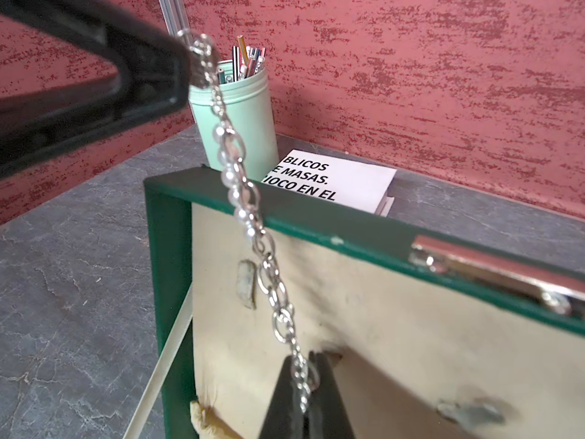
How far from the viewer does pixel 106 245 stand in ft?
1.362

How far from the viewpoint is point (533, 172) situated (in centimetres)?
38.2

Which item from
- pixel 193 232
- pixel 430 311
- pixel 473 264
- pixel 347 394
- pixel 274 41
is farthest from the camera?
pixel 274 41

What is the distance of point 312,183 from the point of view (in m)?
0.387

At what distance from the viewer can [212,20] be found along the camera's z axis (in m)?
0.575

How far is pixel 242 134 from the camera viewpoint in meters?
0.394

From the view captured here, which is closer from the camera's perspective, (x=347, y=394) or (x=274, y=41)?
(x=347, y=394)

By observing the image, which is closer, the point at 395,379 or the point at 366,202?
the point at 395,379

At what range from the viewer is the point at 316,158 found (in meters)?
0.427

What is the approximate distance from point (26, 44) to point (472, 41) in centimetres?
63.6

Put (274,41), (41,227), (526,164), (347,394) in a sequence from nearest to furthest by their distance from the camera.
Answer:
(347,394) < (526,164) < (41,227) < (274,41)

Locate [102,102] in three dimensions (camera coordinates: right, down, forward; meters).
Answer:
(-0.041, -0.024, 0.066)

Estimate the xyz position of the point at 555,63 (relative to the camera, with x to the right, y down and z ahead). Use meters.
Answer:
(0.280, -0.155, 0.309)

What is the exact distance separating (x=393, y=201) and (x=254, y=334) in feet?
1.050

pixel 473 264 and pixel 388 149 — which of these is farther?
pixel 388 149

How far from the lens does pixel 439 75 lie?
1.265 feet

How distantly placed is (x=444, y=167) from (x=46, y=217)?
1.967 feet

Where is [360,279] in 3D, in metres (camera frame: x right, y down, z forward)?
(0.022, 0.017, 0.100)

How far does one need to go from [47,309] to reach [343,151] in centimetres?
45.7

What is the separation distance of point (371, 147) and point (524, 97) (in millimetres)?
219

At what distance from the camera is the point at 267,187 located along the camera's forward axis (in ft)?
0.373

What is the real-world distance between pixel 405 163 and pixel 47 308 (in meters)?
0.498

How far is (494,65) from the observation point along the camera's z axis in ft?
1.126
